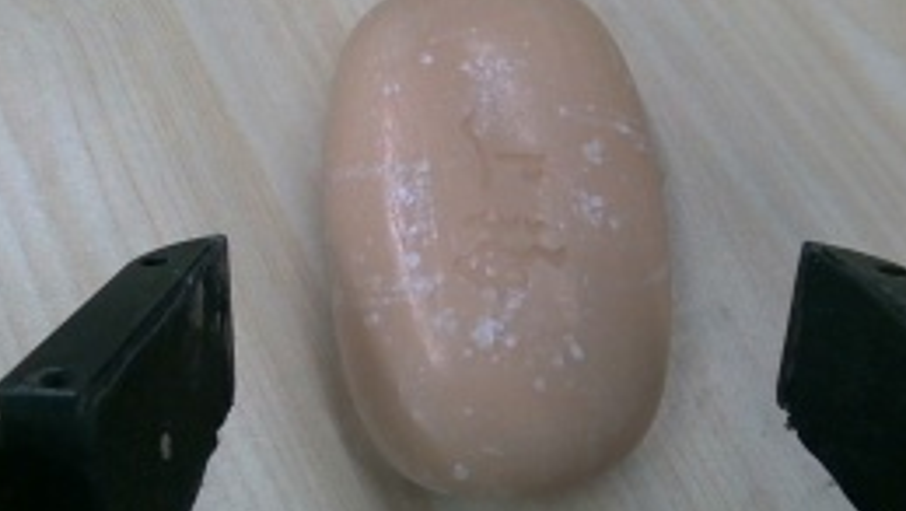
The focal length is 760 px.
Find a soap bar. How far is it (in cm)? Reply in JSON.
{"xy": [494, 225], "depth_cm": 12.1}
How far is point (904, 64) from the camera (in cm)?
15.8
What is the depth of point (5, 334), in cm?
14.3
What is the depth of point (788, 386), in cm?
9.3
